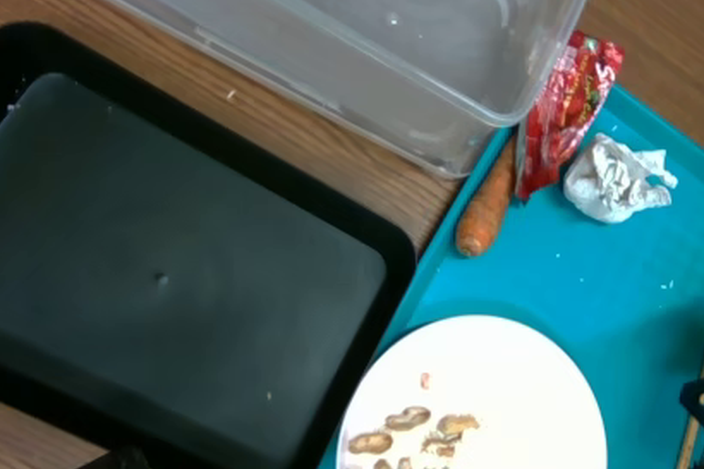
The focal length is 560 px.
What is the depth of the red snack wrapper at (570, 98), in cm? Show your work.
True size ≈ 12.9 cm
Opposite edges: (517, 193), (603, 42)
Size in the image = √((603 − 517)² + (193 − 42)²) = 174 px
Depth = focal length × true size ÷ size in the image = 560 × 12.9 ÷ 174 = 41.5 cm
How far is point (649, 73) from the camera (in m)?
0.471
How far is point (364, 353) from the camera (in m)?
0.360
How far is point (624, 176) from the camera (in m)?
0.386
